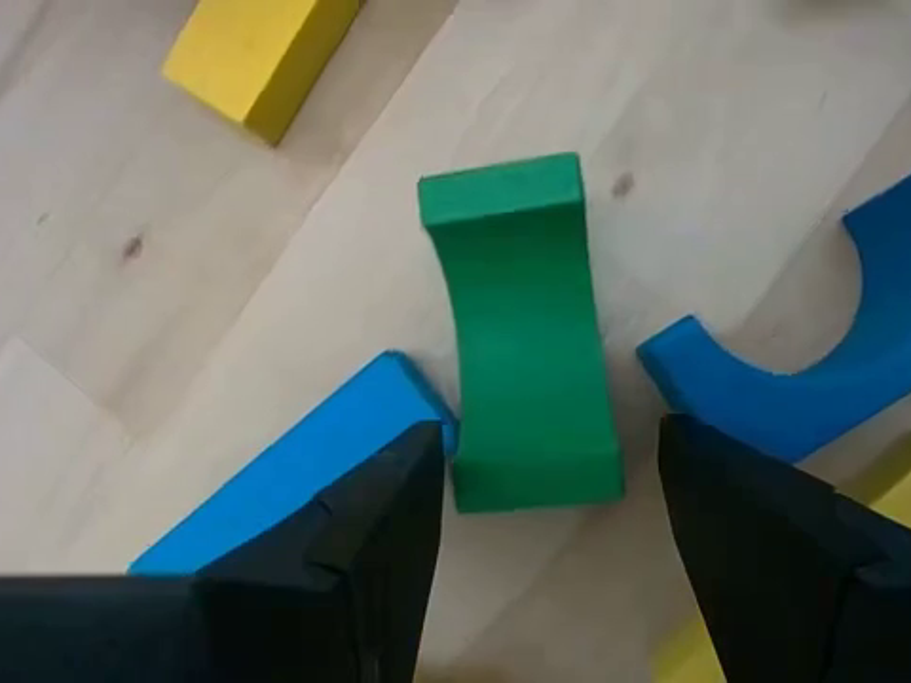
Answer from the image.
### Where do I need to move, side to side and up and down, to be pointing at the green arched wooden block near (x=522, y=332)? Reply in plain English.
You'd go 0 cm to the left and 2 cm up.

